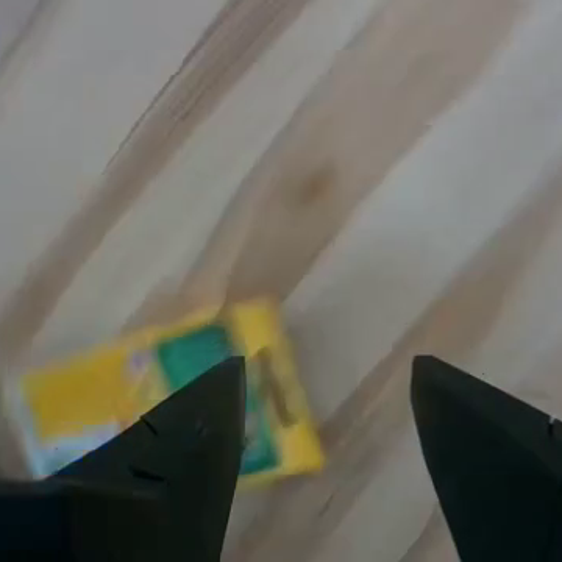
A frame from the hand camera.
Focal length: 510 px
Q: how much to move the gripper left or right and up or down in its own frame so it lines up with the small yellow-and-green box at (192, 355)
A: Shift 0.048 metres to the left and 0.039 metres down.
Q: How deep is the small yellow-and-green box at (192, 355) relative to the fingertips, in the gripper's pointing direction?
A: Close to 0.082 metres.
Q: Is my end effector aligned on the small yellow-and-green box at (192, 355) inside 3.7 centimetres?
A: no
